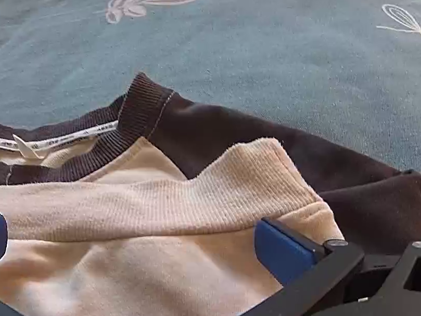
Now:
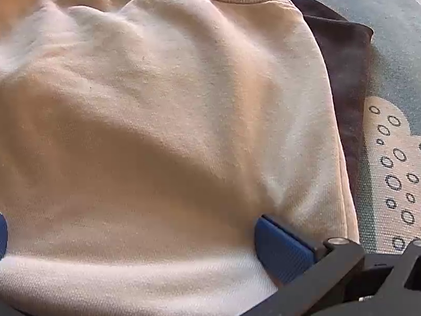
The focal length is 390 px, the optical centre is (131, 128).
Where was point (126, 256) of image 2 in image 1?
out of view
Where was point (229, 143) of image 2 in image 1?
out of view
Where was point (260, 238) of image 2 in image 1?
on the gripper
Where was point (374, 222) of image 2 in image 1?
out of view
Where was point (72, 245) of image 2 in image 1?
out of view
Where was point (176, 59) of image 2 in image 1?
out of view
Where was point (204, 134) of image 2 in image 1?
out of view
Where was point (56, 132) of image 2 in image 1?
out of view
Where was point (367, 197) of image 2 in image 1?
out of view
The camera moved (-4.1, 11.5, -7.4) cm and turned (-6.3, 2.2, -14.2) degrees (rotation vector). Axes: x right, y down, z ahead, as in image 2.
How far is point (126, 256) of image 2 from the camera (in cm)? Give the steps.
In image 1: out of view, so can't triangulate
Depth ~ 14.1 cm
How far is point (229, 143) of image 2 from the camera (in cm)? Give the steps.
In image 1: out of view, so can't triangulate
Depth ~ 16.3 cm
